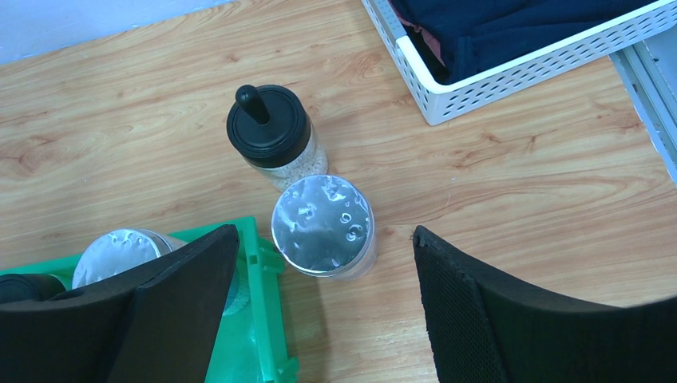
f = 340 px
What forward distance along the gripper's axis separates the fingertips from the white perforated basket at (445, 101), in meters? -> 0.171 meters.
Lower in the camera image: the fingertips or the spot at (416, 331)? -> The spot at (416, 331).
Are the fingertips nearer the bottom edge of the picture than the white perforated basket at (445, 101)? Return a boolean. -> True.
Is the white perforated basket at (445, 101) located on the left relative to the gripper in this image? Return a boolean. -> False
